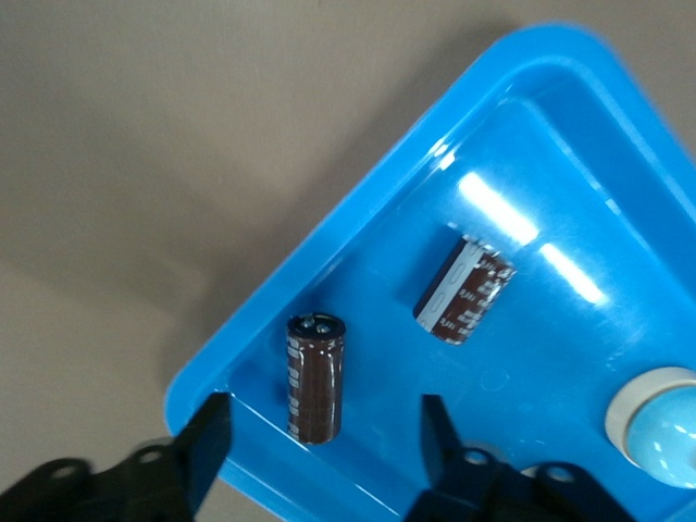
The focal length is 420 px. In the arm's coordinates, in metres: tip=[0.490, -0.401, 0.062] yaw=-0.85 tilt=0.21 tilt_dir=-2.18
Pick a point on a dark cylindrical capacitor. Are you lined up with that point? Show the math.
Dark cylindrical capacitor: pixel (315, 334)
Where the gripper would land: (325, 370)
Error right in the image ≈ -0.005 m
Error up in the image ≈ 0.017 m
Image right, in the arm's axes = (cos(yaw), sin(yaw)) = (cos(-0.85), sin(-0.85)) = (0.660, -0.751)
Image up, in the arm's axes = (-sin(yaw), cos(yaw)) = (0.751, 0.660)
Move = error right × image right + error up × image up = -0.005 × (0.660, -0.751) + 0.017 × (0.751, 0.660) = (0.009, 0.015) m
Target = tip + move = (0.490, -0.401) + (0.009, 0.015) = (0.499, -0.386) m
Length of the move = √(0.009² + 0.015²) = 0.017 m
Lined up (within 0.02 m)? 0.017 < 0.02, so yes
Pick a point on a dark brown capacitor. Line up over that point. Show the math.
Dark brown capacitor: pixel (472, 277)
Where the gripper would land: (325, 370)
Error right in the image ≈ 0.068 m
Error up in the image ≈ 0.047 m
Image right, in the arm's axes = (cos(yaw), sin(yaw)) = (cos(-0.85), sin(-0.85)) = (0.660, -0.751)
Image up, in the arm's axes = (-sin(yaw), cos(yaw)) = (0.751, 0.660)
Move = error right × image right + error up × image up = 0.068 × (0.660, -0.751) + 0.047 × (0.751, 0.660) = (0.080, -0.020) m
Target = tip + move = (0.490, -0.401) + (0.080, -0.020) = (0.570, -0.421) m
Length of the move = √(0.080² + (-0.020)²) = 0.082 m
Lined up before moving (within 0.02 m)? 0.082 ≥ 0.02, so no
